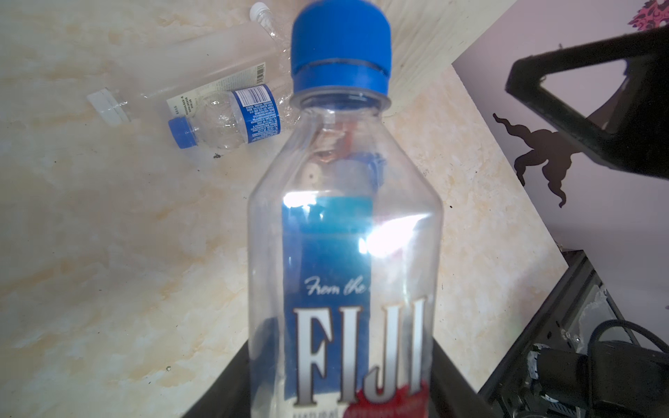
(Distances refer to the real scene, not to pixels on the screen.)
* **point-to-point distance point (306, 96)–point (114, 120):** 274 mm
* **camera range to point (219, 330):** 234 mm
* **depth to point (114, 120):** 229 mm
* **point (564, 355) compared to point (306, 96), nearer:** point (306, 96)
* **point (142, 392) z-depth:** 201 mm
